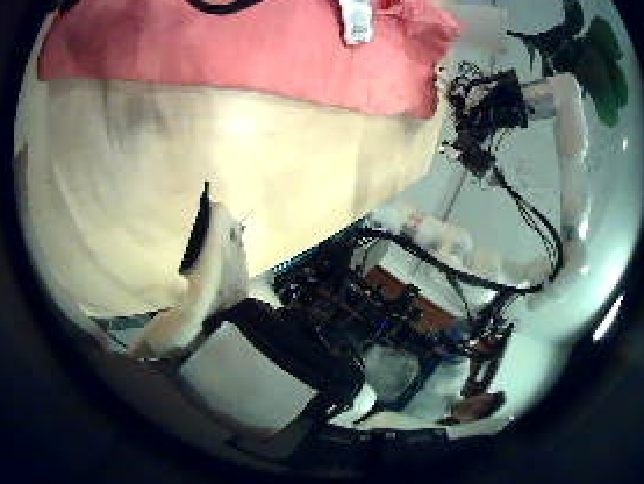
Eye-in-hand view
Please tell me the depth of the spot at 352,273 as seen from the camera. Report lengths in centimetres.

47.0

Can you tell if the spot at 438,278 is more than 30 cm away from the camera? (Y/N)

Y.

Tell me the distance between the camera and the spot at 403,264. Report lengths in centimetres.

173.3

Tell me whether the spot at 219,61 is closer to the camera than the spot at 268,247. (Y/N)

Y.

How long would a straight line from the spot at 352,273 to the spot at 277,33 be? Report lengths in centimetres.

48.3

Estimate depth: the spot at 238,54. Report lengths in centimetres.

7.6

